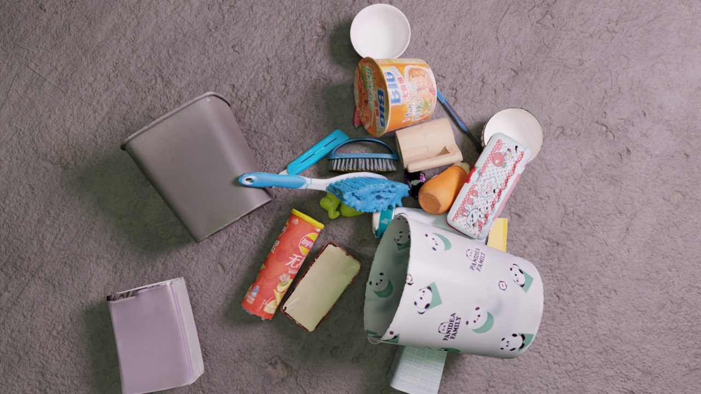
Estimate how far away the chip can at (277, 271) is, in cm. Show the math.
Edge pixels: (308, 216), (254, 314)
True span across the view ≈ 22.1 cm
Span in pixels = sqrt((308 - 254)^2 + (314 - 216)^2) = 112 px
Focal length ≈ 500 px
Depth = focal length * true span / span in pixels = 500 * 22.1 / 112 = 98.7 cm
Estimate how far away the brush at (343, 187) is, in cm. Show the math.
Edge pixels: (241, 185), (408, 186)
True span across the view ≈ 30.4 cm
Span in pixels = sqrt((408 - 241)^2 + (186 - 185)^2) = 167 px
Depth = focal length * true span / span in pixels = 500 * 30.4 / 167 = 91.0 cm
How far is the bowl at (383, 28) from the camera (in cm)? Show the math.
Edge pixels: (349, 31), (410, 31)
True span across the view ≈ 12.3 cm
Span in pixels = 410 - 349 = 61 px
Depth = focal length * true span / span in pixels = 500 * 12.3 / 61 = 100.8 cm
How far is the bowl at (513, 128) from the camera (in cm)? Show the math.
Edge pixels: (485, 124), (542, 144)
True span across the view ≈ 12.0 cm
Span in pixels = sqrt((542 - 485)^2 + (144 - 124)^2) = 60 px
Depth = focal length * true span / span in pixels = 500 * 12.0 / 60 = 100.0 cm
